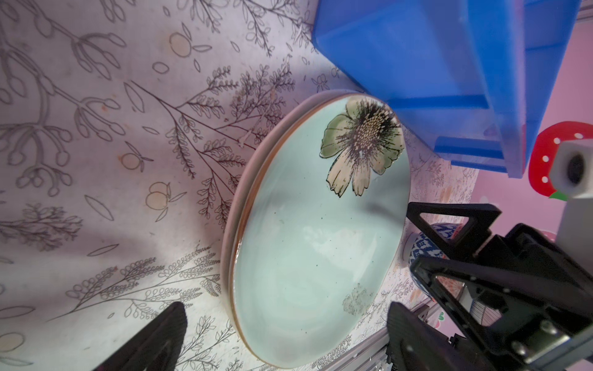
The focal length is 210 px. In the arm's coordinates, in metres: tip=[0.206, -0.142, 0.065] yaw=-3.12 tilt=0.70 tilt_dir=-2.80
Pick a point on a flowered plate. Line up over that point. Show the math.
Flowered plate: pixel (314, 240)
Where the gripper would land: (251, 278)
Offset right in the image ≈ 0.061 m
Offset up in the image ≈ -0.001 m
Image right, in the arm's axes = (cos(yaw), sin(yaw)) = (cos(-3.12), sin(-3.12)) = (-1.000, -0.022)
Image up, in the arm's axes = (-sin(yaw), cos(yaw)) = (0.022, -1.000)
Move = offset right × image right + offset up × image up = 0.061 × (-1.000, -0.022) + (-0.001) × (0.022, -1.000) = (-0.061, 0.000) m
Target = tip + move = (0.206, -0.142) + (-0.061, 0.000) = (0.145, -0.142) m
Distance to move = √((-0.061)² + 0.000²) = 0.061 m
Lined up to begin with (within 0.02 m)? 0.061 ≥ 0.02, so no
